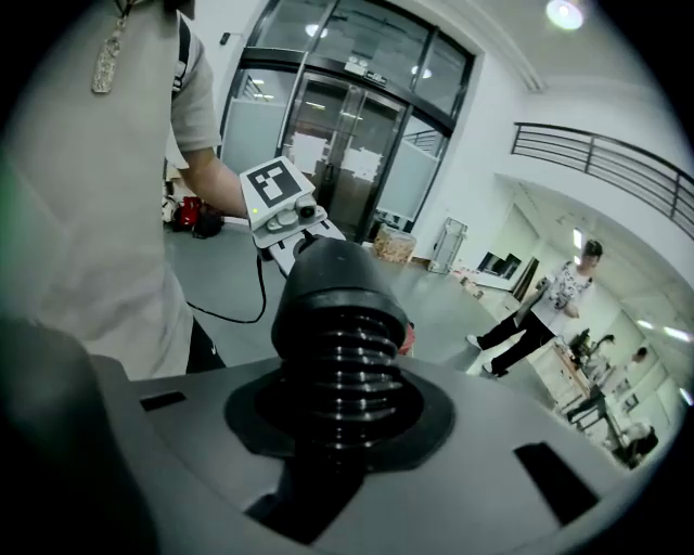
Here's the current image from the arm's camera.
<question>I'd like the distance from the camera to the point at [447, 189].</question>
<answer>The range from the camera to the point at [447, 189] is 244.5 centimeters.</answer>
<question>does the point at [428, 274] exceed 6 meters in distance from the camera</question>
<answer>No.</answer>
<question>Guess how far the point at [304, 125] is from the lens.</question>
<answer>The range from the camera to the point at [304, 125] is 185.4 centimeters.</answer>
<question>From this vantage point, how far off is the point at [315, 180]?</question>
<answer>The distance between the lens and the point at [315, 180] is 236.7 centimeters.</answer>
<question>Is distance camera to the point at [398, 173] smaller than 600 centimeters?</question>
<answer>Yes.</answer>
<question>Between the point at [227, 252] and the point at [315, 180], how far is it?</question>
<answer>The distance from the point at [315, 180] to the point at [227, 252] is 165.3 centimeters.</answer>
